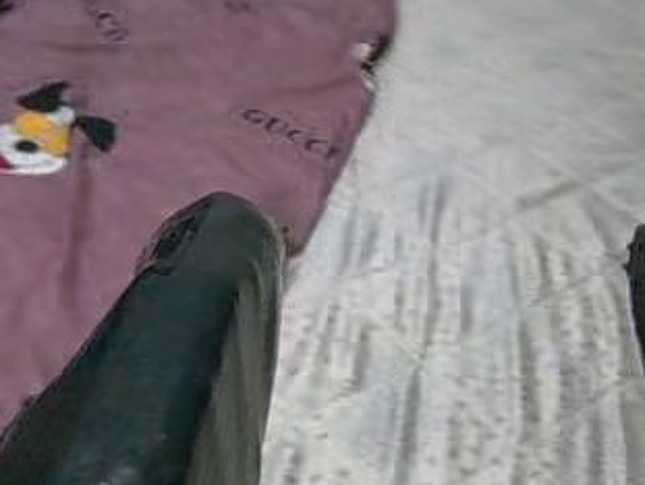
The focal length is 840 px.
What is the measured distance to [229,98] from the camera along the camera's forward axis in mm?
814

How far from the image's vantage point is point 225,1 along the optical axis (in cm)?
96.1

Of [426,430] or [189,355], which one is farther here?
[426,430]

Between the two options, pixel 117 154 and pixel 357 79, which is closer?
pixel 117 154

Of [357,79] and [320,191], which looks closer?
[320,191]

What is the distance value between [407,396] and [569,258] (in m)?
0.210

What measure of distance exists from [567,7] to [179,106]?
57.3cm

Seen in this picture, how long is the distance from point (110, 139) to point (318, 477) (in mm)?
375

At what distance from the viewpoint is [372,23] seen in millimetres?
950

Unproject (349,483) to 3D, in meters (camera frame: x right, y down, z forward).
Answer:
(0.017, 0.145, 0.517)

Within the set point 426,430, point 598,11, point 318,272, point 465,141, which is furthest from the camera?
point 598,11

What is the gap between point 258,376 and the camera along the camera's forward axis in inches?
3.38

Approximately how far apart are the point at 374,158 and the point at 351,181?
4.3 cm

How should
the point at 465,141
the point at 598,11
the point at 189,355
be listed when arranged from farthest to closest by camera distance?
the point at 598,11, the point at 465,141, the point at 189,355

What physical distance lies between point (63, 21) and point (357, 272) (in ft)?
1.529

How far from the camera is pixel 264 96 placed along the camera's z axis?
819 mm

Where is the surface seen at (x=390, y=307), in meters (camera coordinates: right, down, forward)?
(0.052, 0.049, 0.634)

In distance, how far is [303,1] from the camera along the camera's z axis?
3.170ft

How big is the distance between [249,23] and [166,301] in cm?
89.4

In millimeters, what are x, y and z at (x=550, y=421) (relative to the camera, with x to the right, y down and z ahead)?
(152, 119, 556)

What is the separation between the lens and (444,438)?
544 millimetres

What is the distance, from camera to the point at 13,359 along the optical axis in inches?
21.34

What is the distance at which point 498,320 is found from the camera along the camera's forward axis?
62.8cm
